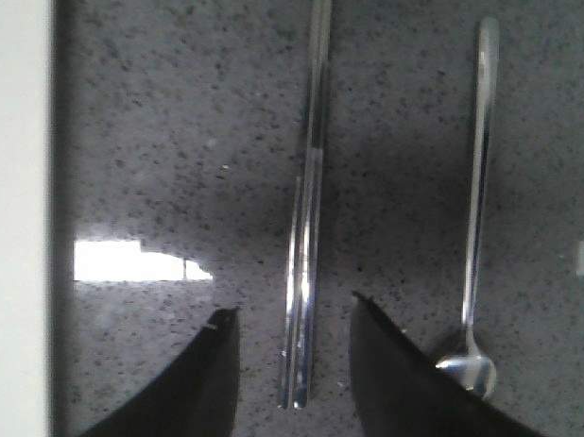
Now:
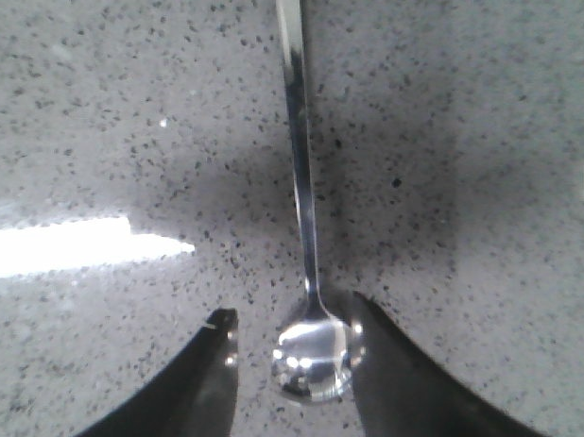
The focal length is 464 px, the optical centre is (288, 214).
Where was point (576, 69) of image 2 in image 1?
out of view
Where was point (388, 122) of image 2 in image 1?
[540, 194]
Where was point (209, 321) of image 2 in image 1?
on the gripper
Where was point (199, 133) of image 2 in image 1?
[390, 185]
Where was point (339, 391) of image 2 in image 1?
hidden
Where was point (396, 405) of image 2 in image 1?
on the gripper
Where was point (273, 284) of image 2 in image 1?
[427, 318]
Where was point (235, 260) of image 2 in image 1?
[400, 294]
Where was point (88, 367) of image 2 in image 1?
[263, 372]
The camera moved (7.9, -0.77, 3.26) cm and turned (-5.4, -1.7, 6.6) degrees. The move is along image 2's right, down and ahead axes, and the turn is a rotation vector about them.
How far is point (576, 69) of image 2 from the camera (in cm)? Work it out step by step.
Same point in image 1: out of view, so can't triangulate
Estimated depth: about 17.6 cm
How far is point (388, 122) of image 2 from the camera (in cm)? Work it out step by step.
Same point in image 1: (540, 194)
Lens distortion: small
Without the rotation = (540, 194) rotated by (5.4, 1.7, -6.6) degrees = (555, 119)
Shift in x = 555 - 388 = 167 px
Pixels from centre = 555 - 288 = 267 px
Depth = (focal length * move right - pixels from centre * move ahead) / shift = (464 * 7.9 - 267 * 3.26) / 167 = (3665.6 - 870.42) / 167 = 2795.18 / 167 = 16.7 cm
